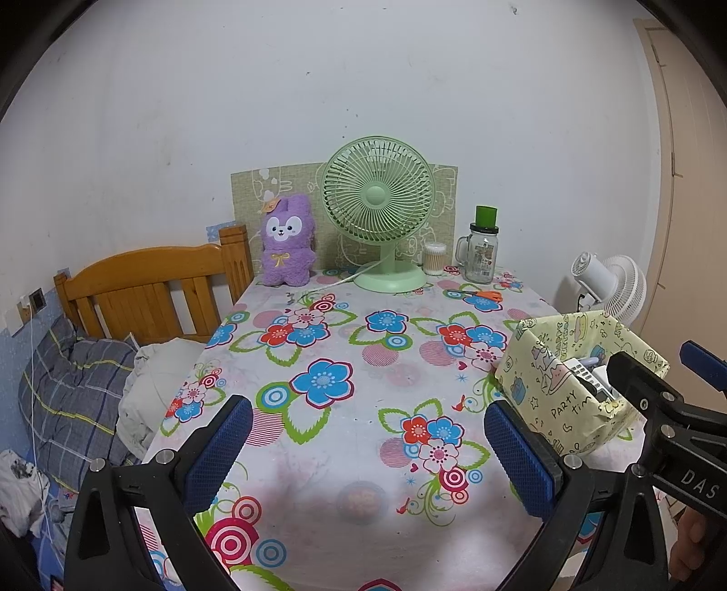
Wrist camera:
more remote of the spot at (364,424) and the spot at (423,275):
The spot at (423,275).
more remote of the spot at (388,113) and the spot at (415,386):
The spot at (388,113).
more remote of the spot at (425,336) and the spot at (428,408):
The spot at (425,336).
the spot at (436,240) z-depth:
73.4 cm.
